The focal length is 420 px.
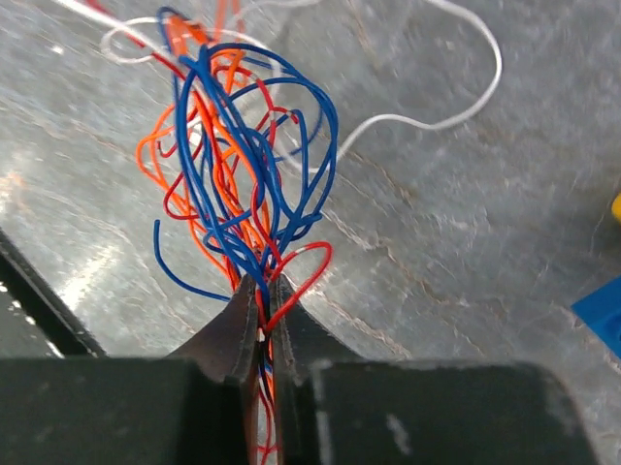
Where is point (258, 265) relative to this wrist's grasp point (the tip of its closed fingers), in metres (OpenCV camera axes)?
(0.000, -0.007, -0.022)

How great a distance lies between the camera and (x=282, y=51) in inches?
7.81

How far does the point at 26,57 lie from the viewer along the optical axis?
22.9 centimetres

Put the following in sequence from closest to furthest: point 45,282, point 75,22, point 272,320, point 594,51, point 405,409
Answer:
point 405,409
point 272,320
point 594,51
point 75,22
point 45,282

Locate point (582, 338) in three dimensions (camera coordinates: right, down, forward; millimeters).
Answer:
(121, 48, 199)

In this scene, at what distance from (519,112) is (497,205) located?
0.040 m

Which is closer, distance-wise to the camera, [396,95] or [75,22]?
[396,95]

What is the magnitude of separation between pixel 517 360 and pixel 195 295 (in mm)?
170

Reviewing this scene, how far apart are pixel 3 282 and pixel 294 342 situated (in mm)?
288

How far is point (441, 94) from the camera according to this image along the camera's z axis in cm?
18.9

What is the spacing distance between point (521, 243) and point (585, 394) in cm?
7.8

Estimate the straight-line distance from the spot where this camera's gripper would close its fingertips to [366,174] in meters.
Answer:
0.083

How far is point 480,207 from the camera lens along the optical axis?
196 mm

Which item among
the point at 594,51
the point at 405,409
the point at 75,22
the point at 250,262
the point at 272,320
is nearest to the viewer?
the point at 405,409

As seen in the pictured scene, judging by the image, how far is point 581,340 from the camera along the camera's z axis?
7.86 inches

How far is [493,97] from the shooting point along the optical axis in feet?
0.605

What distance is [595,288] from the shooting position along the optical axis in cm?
19.3

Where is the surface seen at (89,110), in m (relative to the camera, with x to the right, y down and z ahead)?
(-0.127, -0.070, 0.228)

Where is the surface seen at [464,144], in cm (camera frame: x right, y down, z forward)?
(6.7, -3.9, 19.1)

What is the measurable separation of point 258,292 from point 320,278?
0.331 ft

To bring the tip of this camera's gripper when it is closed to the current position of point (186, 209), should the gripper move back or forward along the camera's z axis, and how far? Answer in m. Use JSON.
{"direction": "forward", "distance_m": 0.078}

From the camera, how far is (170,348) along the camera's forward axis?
9.98 inches

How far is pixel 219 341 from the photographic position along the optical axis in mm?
84

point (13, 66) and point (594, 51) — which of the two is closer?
point (594, 51)

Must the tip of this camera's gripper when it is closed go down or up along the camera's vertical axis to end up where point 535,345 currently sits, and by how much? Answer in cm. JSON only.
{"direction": "down", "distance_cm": 3.5}

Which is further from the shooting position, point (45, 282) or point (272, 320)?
point (45, 282)

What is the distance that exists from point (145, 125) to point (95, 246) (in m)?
0.085
